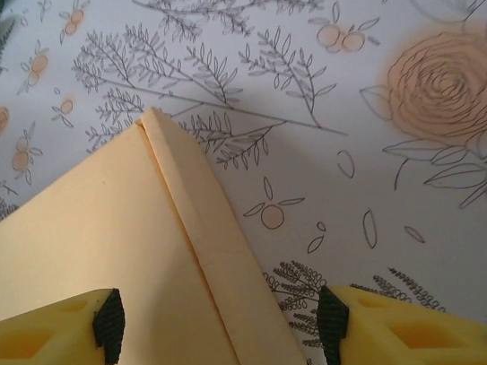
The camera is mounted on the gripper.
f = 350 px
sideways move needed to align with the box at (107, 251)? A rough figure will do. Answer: Left by 4cm.
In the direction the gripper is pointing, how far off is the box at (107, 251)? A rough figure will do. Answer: Roughly 2cm.
